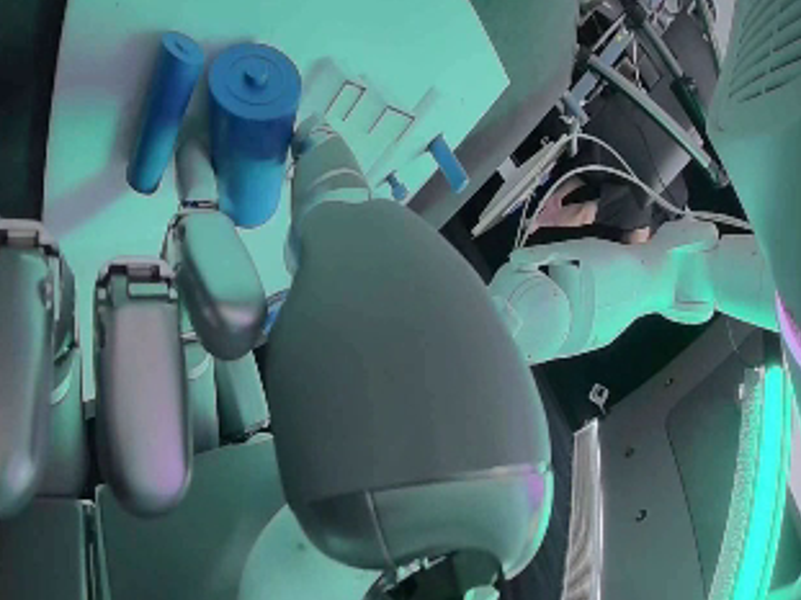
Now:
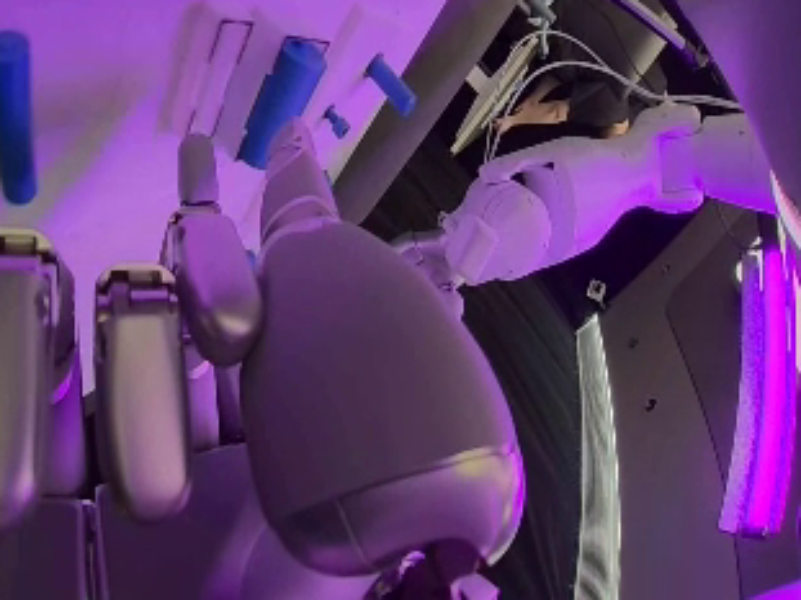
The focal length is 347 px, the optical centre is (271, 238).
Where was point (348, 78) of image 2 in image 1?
[413, 149]
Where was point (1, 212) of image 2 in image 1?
[110, 195]
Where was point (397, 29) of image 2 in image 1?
[459, 114]
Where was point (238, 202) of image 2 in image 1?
hidden
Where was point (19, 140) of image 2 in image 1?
[167, 134]
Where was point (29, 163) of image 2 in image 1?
[166, 158]
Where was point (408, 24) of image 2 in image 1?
[467, 110]
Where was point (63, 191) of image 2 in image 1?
[168, 193]
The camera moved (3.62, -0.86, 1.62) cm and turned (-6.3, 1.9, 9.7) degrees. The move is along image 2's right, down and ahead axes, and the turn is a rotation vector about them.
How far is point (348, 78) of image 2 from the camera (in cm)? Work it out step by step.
Match in image 1: (413, 149)
Lens distortion: too large to triangulate
Depth ≈ 24.4 cm
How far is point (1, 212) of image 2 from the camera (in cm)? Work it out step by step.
Match in image 1: (110, 195)
Lens distortion: too large to triangulate
Depth ≈ 11.9 cm
